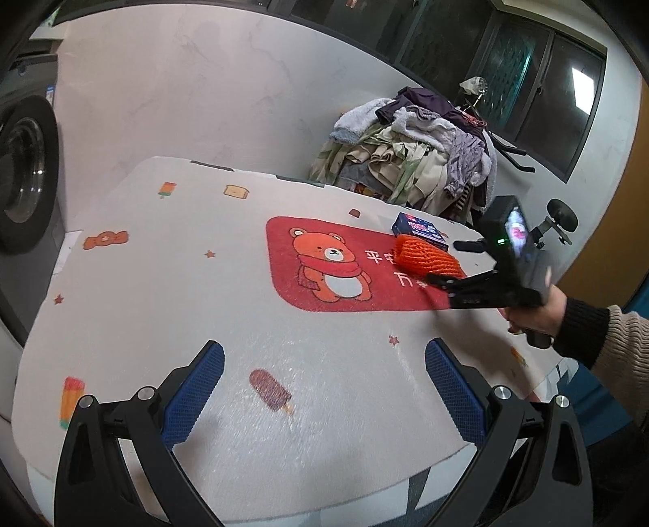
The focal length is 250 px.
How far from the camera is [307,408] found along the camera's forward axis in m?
0.17

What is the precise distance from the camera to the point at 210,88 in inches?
27.42

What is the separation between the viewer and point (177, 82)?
609mm

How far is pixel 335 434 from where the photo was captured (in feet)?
0.52

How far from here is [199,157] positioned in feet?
2.88

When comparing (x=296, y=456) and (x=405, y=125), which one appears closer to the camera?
(x=296, y=456)

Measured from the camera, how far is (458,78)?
125.9 centimetres

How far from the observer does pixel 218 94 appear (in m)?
0.73

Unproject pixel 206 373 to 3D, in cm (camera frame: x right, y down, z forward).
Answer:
(-5.0, 4.4, 9.2)

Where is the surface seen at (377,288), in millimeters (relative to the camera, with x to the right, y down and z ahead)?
(69, 24, 311)

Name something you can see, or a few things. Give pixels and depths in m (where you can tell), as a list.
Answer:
- washing machine (24,178)
- mat (183,284): 0.211 m
- sleeve (427,257): 0.353 m

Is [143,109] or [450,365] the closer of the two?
[450,365]

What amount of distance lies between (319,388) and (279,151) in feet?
3.54

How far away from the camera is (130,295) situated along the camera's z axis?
0.18 meters

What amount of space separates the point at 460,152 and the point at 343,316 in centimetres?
89.7

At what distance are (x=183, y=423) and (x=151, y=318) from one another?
0.14 m

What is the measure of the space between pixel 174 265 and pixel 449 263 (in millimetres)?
379

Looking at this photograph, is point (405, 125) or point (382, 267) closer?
point (382, 267)
